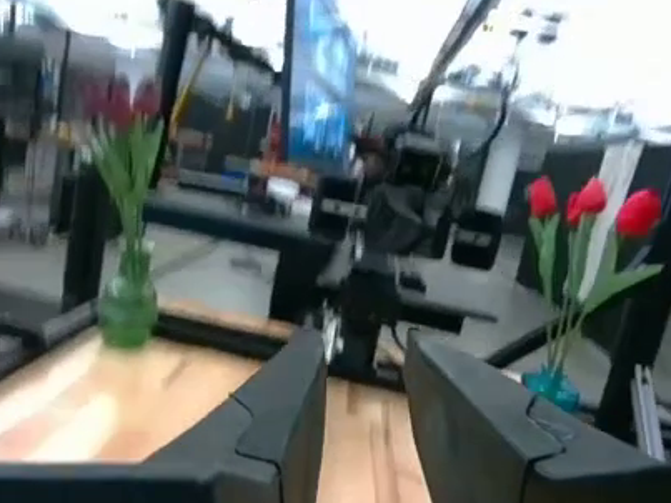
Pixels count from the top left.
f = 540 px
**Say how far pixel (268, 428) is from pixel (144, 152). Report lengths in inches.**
About 25in, straight-line.

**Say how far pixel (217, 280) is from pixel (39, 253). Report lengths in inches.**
About 53in, straight-line.

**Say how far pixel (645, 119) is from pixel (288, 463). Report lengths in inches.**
About 220in, straight-line.

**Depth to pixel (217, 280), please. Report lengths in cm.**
Estimated at 408cm.

